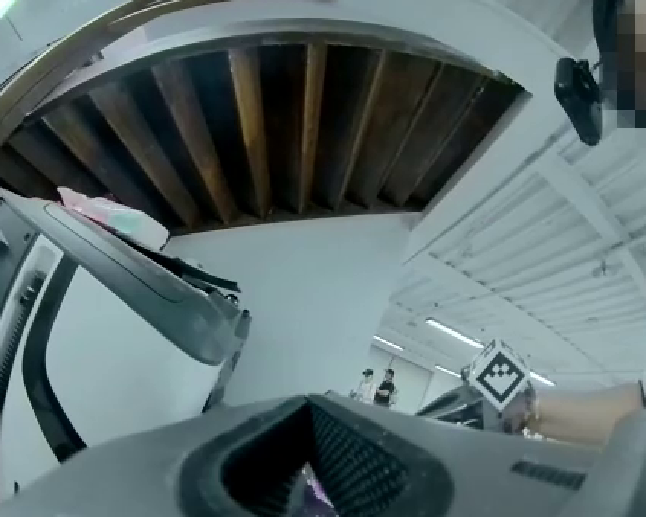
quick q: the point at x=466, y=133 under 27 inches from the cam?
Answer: nope
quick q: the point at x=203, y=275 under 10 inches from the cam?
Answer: nope
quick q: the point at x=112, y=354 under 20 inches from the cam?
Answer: yep
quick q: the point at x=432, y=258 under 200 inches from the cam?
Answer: yep
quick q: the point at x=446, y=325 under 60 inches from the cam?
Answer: nope
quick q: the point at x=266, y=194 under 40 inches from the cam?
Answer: nope
